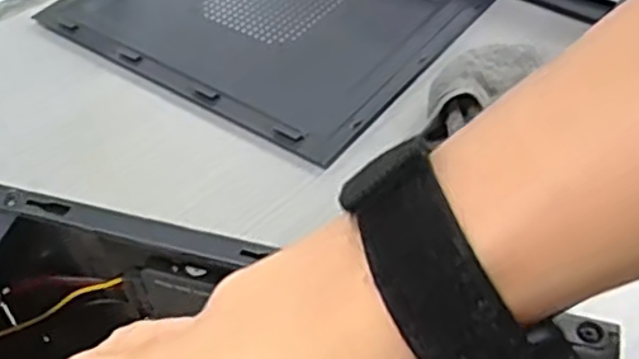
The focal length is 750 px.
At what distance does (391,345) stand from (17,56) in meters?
0.597

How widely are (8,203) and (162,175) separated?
28.3 cm

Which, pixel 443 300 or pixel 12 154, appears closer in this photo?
pixel 443 300

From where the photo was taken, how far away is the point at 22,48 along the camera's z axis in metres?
0.658

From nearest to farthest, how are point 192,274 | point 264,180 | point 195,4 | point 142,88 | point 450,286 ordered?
point 450,286, point 192,274, point 264,180, point 142,88, point 195,4

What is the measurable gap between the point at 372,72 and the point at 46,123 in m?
0.283

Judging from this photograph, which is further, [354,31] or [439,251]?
[354,31]

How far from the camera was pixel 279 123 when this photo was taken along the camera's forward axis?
22.07 inches

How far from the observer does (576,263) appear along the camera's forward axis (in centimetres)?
15.1

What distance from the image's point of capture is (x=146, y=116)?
1.968 feet

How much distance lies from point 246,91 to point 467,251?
1.476ft

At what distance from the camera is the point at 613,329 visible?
0.825 feet

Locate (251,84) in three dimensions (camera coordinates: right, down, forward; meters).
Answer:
(-0.054, -0.076, 0.592)

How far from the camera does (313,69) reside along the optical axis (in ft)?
2.013

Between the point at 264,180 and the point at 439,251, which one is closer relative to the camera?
the point at 439,251

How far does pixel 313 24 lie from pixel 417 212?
1.729 ft

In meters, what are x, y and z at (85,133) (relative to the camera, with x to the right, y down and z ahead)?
(-0.198, -0.038, 0.617)

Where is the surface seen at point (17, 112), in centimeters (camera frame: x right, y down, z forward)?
(-26.8, -6.0, 64.1)

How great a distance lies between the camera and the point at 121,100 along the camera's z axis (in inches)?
24.18

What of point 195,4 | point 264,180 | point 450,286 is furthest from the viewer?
point 195,4

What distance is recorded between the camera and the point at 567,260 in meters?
0.151

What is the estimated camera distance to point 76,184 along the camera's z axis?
0.597 m
